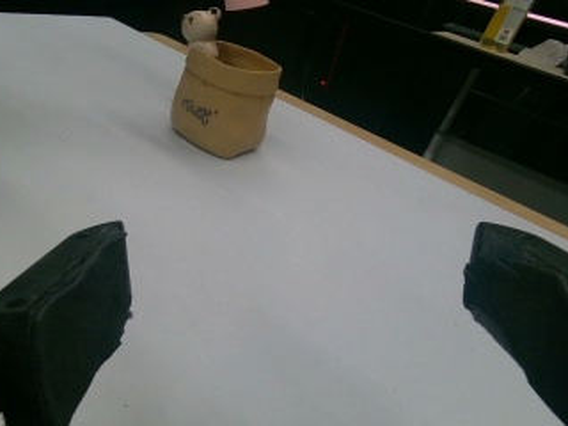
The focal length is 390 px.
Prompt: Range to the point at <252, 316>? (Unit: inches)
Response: 7.7 inches

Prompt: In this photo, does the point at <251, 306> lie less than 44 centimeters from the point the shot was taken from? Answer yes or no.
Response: yes

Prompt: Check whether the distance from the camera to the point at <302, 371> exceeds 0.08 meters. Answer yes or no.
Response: yes

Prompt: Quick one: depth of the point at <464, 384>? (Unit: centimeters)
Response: 20.0 centimeters

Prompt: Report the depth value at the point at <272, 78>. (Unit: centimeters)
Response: 30.2 centimeters

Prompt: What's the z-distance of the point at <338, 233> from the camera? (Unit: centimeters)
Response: 28.2 centimeters

